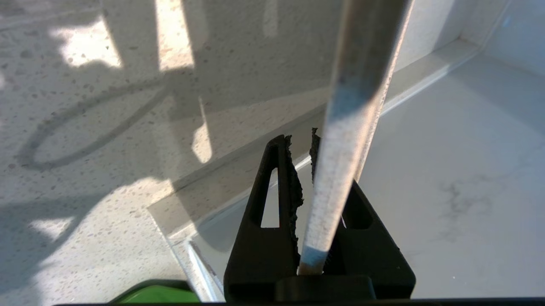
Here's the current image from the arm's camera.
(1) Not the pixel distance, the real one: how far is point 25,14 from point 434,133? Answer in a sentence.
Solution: The straight-line distance between point 25,14 and point 434,133 is 42.4 centimeters.
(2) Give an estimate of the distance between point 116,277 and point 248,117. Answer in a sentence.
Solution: The segment joining point 116,277 and point 248,117 has a length of 22.9 centimeters.
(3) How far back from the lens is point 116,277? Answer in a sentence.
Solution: Point 116,277 has a depth from the camera of 29.7 centimeters.
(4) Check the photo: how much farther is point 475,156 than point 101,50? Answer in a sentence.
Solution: Compared with point 101,50, point 475,156 is farther from the lens by 19.5 centimeters.
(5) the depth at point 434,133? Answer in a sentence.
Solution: The estimated depth of point 434,133 from the camera is 37.6 centimeters.
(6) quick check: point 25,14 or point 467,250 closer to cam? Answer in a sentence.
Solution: In the depth comparison of point 25,14 and point 467,250, the closer one is point 25,14.
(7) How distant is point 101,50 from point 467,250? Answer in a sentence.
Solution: Point 467,250 and point 101,50 sit about 35.6 centimeters from each other.
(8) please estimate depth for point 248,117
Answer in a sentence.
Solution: From where the picture was taken, point 248,117 is about 26.8 centimeters away.
